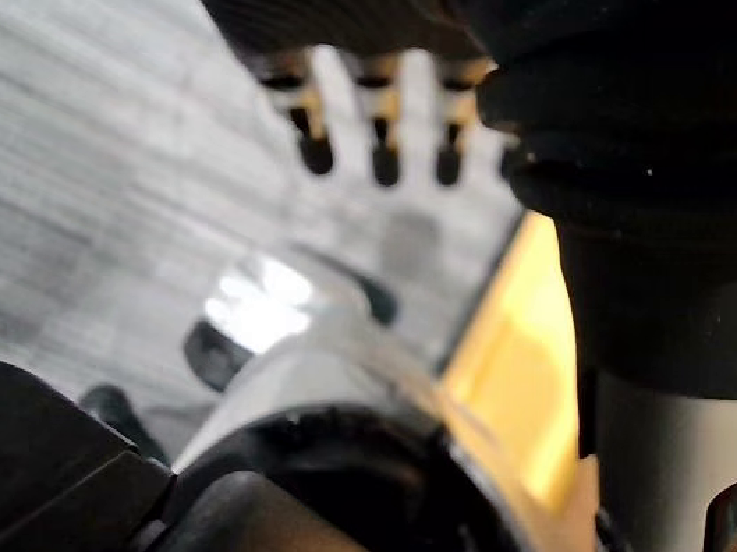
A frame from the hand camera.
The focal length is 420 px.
farther object (point x=719, y=519 | point x=330, y=205):
point x=330, y=205
point x=145, y=166 depth (from camera):
0.57 meters
nearer to lens (point x=10, y=402 / point x=48, y=250):
point x=10, y=402
direct distance point x=719, y=519–point x=330, y=205:
0.57 meters
point x=88, y=392 distance from lens:
0.59 meters
point x=38, y=21 distance to camera:
0.54 meters
